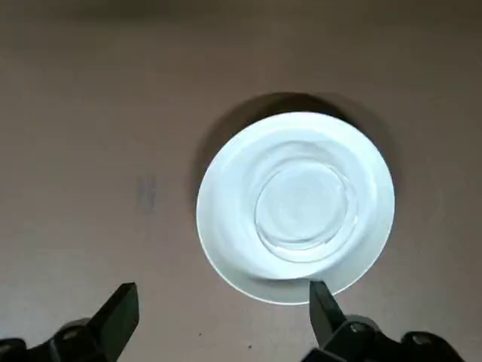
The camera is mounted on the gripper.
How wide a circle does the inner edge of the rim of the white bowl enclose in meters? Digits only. 0.174
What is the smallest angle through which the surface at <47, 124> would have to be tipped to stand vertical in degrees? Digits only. 90
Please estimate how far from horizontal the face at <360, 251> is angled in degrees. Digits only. 46
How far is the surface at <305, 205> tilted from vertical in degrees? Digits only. 89
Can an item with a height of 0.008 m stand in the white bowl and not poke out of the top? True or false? true
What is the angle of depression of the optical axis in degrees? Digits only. 78
